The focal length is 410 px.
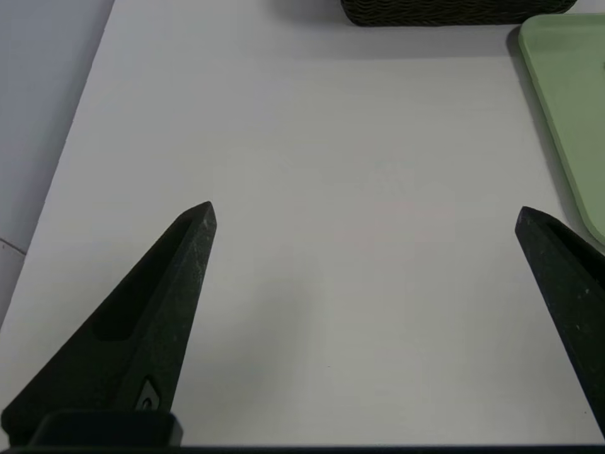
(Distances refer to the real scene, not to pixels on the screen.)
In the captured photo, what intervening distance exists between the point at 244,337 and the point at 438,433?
0.453 feet

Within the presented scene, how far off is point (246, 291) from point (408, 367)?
0.12 meters

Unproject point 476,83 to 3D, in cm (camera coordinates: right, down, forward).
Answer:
(16.5, -13.6, 37.3)

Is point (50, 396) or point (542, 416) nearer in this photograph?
point (50, 396)

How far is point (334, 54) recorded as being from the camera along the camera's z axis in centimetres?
40.4

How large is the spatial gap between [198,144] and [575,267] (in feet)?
1.06

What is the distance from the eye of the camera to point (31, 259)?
321 mm

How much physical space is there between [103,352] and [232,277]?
9.03 inches

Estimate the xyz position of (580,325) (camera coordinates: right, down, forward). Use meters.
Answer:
(0.063, 0.022, 0.087)

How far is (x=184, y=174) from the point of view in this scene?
348mm

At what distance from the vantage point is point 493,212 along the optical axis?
0.31m

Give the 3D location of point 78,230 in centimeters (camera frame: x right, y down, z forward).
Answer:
(-17.5, 0.3, 33.1)

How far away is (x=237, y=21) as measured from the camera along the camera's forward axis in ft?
1.44

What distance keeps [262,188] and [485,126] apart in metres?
0.20

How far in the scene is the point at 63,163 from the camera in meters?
0.36

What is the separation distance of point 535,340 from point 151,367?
0.866 ft

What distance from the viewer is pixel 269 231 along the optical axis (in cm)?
31.7

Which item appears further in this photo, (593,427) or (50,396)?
(593,427)

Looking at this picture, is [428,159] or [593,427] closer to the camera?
[593,427]

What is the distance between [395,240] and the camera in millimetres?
304

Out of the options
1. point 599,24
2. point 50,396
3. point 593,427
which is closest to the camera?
point 50,396

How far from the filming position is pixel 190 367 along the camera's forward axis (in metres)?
0.27

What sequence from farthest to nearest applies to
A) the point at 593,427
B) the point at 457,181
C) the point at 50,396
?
1. the point at 457,181
2. the point at 593,427
3. the point at 50,396
